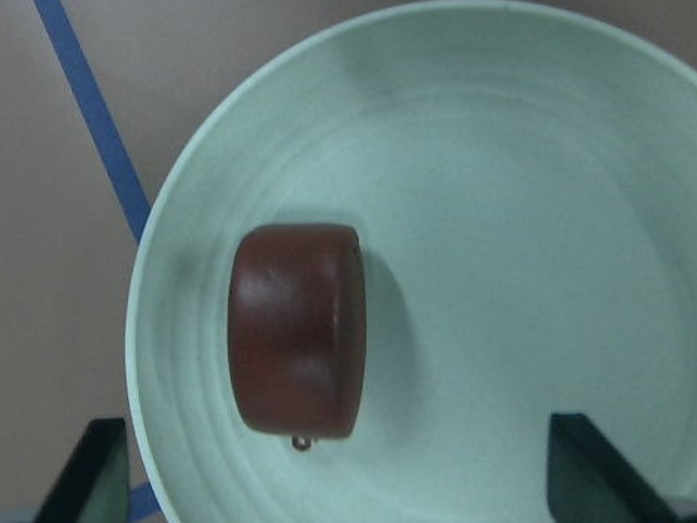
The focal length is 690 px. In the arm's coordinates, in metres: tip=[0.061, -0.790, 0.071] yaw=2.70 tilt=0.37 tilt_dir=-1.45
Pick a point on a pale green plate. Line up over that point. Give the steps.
Pale green plate: pixel (514, 212)
Spot straight below the gripper: (348, 416)
Offset right in the image ≈ 0.051 m
Offset up in the image ≈ 0.060 m
Image right, in the arm's axes = (cos(yaw), sin(yaw)) = (cos(2.70), sin(2.70)) = (-0.904, 0.427)
Image up, in the arm's axes = (-sin(yaw), cos(yaw)) = (-0.427, -0.904)
Move = offset right × image right + offset up × image up = 0.051 × (-0.904, 0.427) + 0.060 × (-0.427, -0.904) = (-0.072, -0.032) m
Target = tip + move = (0.061, -0.790) + (-0.072, -0.032) = (-0.011, -0.822) m
Length of the move = √((-0.072)² + (-0.032)²) = 0.079 m
Lined up already (within 0.02 m)? 0.079 ≥ 0.02, so no
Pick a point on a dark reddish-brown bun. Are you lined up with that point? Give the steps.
Dark reddish-brown bun: pixel (298, 330)
Spot straight below the gripper: (348, 416)
Offset right in the image ≈ -0.011 m
Offset up in the image ≈ 0.024 m
Image right, in the arm's axes = (cos(yaw), sin(yaw)) = (cos(2.70), sin(2.70)) = (-0.904, 0.427)
Image up, in the arm's axes = (-sin(yaw), cos(yaw)) = (-0.427, -0.904)
Move = offset right × image right + offset up × image up = -0.011 × (-0.904, 0.427) + 0.024 × (-0.427, -0.904) = (0.000, -0.026) m
Target = tip + move = (0.061, -0.790) + (0.000, -0.026) = (0.061, -0.816) m
Length of the move = √(0.000² + (-0.026)²) = 0.026 m
Lined up (within 0.02 m)? 0.026 ≥ 0.02, so no
